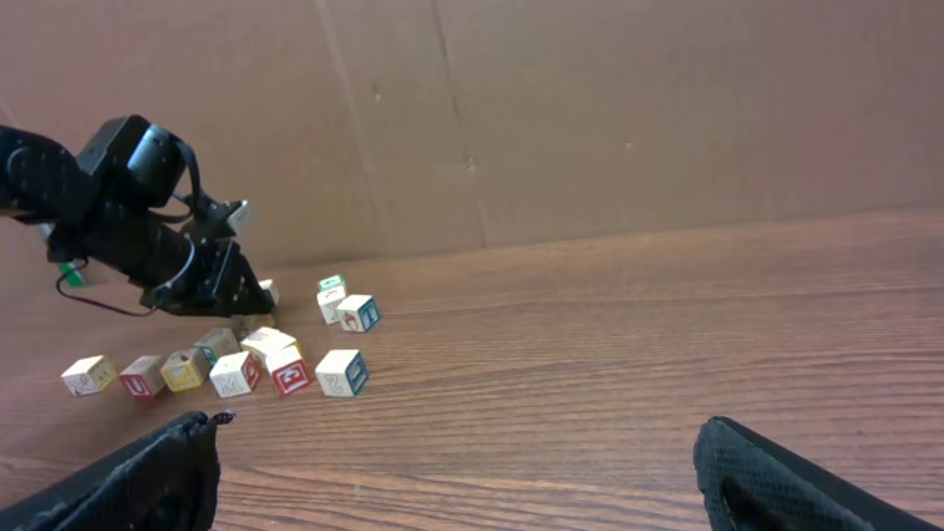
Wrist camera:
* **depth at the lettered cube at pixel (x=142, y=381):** 18.8 in
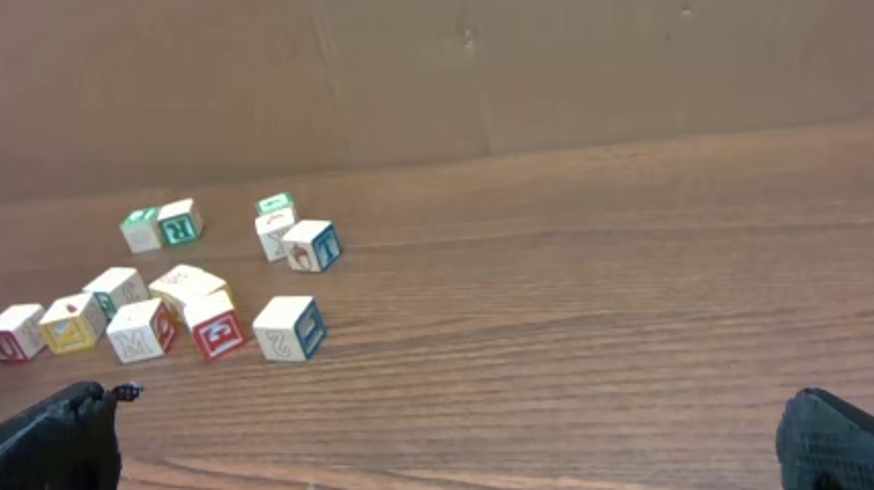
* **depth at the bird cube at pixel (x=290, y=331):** 16.3 in
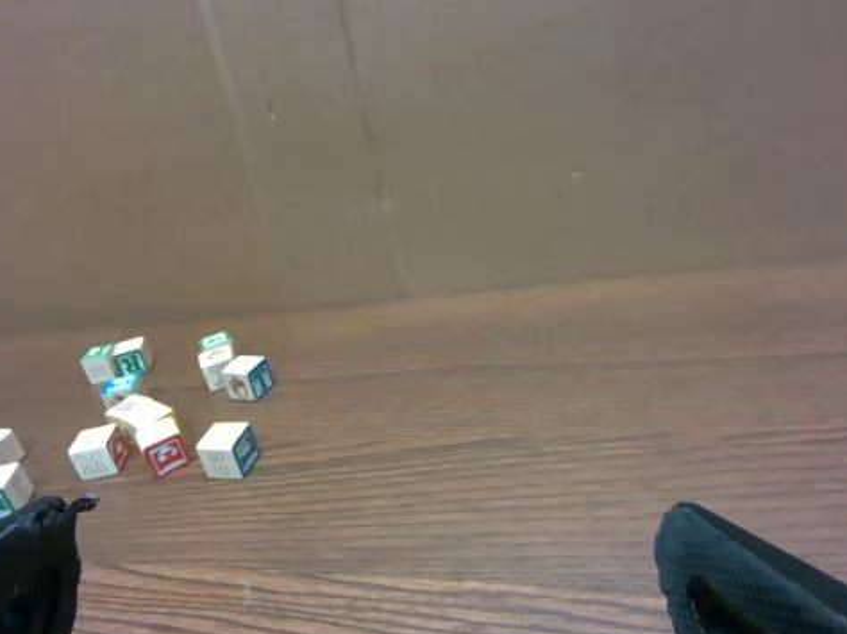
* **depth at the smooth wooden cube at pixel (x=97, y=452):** 17.7 in
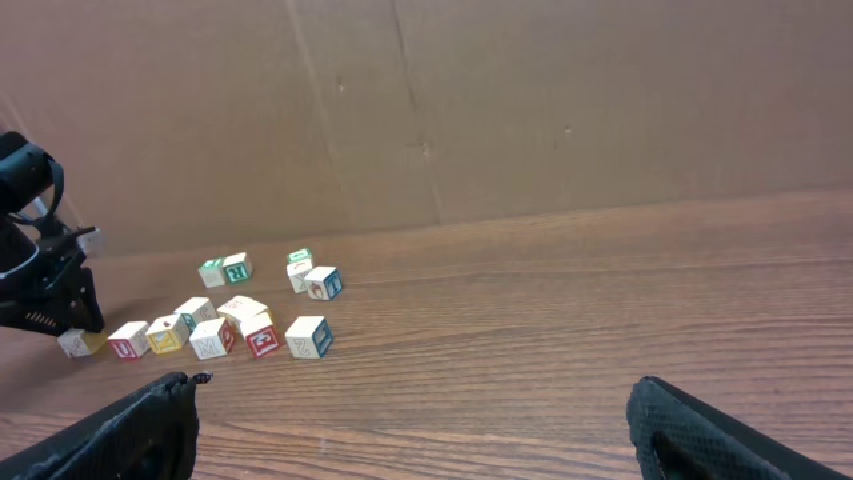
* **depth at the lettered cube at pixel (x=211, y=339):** 17.7 in
